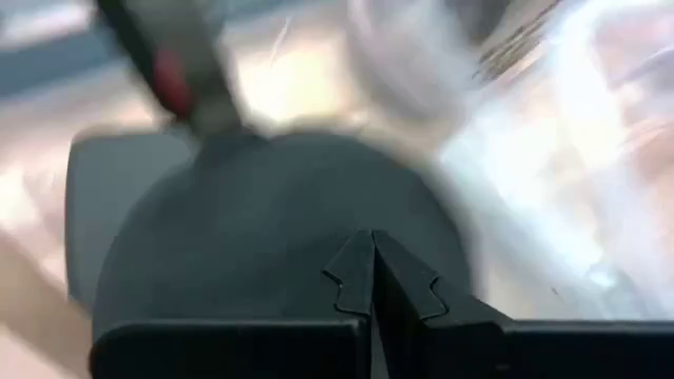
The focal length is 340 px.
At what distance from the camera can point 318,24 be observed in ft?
0.843

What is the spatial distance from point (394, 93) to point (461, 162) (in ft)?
0.250

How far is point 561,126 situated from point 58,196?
0.382 metres

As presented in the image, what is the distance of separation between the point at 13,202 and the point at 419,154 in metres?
0.257

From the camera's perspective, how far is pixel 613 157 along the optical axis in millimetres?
311

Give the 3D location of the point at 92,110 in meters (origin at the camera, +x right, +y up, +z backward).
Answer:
(-0.152, 0.051, -0.208)

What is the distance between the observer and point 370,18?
267mm

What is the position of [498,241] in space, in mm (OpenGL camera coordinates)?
(124, -38, -264)

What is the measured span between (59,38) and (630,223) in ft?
1.509

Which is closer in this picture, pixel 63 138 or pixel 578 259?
pixel 63 138

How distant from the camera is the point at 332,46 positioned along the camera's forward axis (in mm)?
257

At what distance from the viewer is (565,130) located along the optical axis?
0.302 metres

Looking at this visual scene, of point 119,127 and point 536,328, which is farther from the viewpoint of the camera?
point 119,127

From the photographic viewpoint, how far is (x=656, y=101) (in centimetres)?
33.9

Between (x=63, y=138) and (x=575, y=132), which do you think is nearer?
(x=63, y=138)

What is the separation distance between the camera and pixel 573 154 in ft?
0.983

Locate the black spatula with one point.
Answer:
(263,232)

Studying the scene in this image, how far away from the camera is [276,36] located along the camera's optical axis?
247 mm
